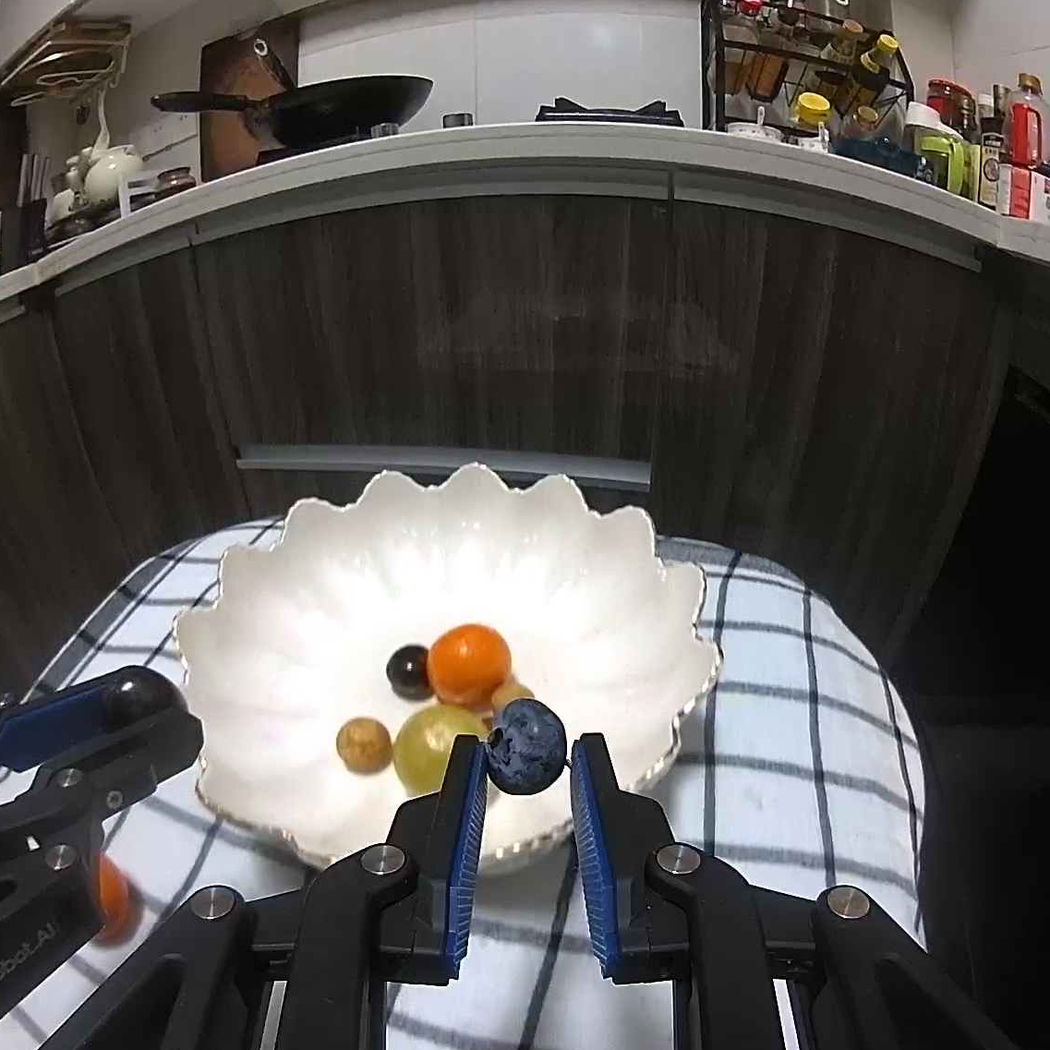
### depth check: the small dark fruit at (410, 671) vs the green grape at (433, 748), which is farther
The small dark fruit.

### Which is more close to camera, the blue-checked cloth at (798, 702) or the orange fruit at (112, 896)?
The orange fruit.

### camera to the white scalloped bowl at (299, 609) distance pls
~341 millimeters.

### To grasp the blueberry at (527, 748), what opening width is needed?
~17 millimeters.

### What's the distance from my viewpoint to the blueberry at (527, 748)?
~115 millimeters.

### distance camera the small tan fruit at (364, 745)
~260 millimeters.

